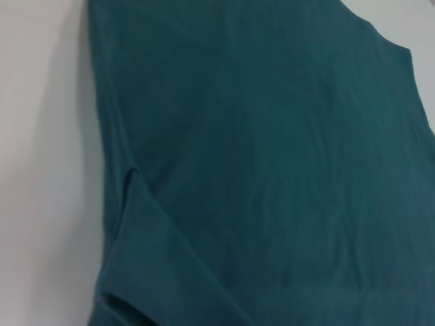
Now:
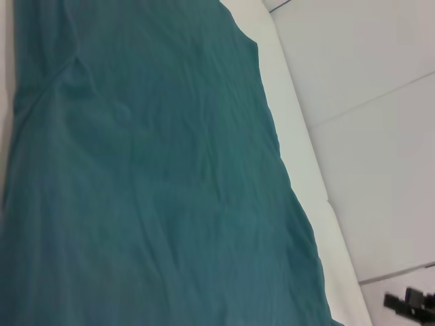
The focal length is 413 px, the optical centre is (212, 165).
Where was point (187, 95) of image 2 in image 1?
[314, 158]
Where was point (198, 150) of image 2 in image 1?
[329, 227]
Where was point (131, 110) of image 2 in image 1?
[241, 209]
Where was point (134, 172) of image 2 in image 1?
[244, 290]
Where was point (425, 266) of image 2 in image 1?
out of view
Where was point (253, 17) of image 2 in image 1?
[406, 12]
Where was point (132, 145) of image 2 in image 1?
[242, 254]
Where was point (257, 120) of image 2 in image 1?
[415, 152]
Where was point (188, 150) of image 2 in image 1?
[316, 232]
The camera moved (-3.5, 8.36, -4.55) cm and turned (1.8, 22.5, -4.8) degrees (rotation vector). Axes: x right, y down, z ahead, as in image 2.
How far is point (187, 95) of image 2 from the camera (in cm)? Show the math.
Same point in image 1: (314, 158)
Lens distortion: small
Corrected for the turn = (314, 158) rotated by (-1.8, -22.5, 4.8) degrees = (149, 173)
Disparity in y = 173 - 95 = 78 px
Pixels from centre = 173 - 165 = 8 px
Depth = (focal length · move down - pixels from centre · move ahead) / disparity = (413 · 8.36 - 8 · (-4.55)) / 78 = (3452.68 - (-36.4)) / 78 = 3489.08 / 78 = 44.7 cm
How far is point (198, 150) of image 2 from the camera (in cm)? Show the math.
Same point in image 1: (329, 227)
Lens distortion: small
Corrected for the turn = (329, 227) rotated by (-1.8, -22.5, 4.8) degrees = (158, 241)
Disparity in y = 241 - 150 = 91 px
Pixels from centre = 241 - 165 = 76 px
Depth = (focal length · move down - pixels from centre · move ahead) / disparity = (413 · 8.36 - 76 · (-4.55)) / 91 = (3452.68 - (-345.8)) / 91 = 3798.48 / 91 = 41.7 cm
